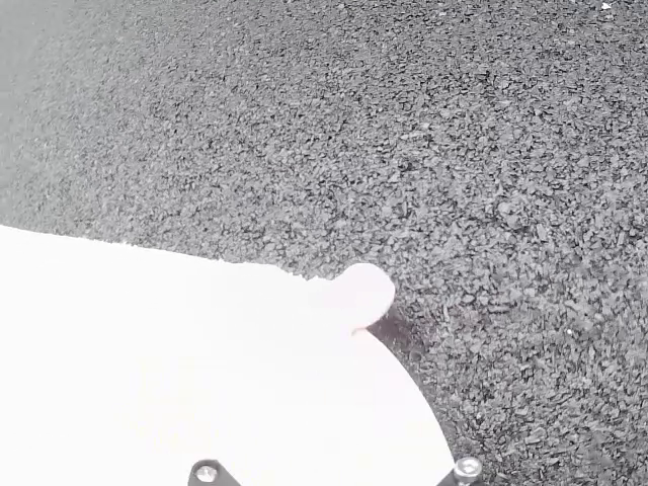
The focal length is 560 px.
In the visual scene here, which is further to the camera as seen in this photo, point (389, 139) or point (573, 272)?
point (389, 139)

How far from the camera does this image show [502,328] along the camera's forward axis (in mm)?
104

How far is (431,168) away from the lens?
12.6 cm

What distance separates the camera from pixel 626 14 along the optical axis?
0.120 meters

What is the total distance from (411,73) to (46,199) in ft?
0.478

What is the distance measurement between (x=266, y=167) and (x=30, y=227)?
0.110 meters

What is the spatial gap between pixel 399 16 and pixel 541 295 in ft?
0.310

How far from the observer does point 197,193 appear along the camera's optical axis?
0.154 m

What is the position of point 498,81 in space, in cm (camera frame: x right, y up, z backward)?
(4.2, 4.3, -12.8)

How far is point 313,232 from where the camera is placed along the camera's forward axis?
13.2cm

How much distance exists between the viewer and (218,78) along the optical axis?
173mm

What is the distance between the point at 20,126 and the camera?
0.775 ft

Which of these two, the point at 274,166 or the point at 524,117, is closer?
the point at 524,117

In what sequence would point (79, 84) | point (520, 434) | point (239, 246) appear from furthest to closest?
point (79, 84) → point (239, 246) → point (520, 434)

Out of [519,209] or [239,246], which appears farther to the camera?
[239,246]

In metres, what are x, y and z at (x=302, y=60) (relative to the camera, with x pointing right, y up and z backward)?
(-0.009, 0.058, -0.160)

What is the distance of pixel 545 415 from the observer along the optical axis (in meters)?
0.093

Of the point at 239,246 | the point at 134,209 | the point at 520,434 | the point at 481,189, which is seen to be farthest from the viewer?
the point at 134,209

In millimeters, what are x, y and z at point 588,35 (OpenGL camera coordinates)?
(68, 58, -122)

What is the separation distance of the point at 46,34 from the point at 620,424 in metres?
0.348

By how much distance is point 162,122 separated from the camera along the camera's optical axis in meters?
0.177

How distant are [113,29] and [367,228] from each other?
0.606 feet

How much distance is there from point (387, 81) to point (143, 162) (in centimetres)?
8.3
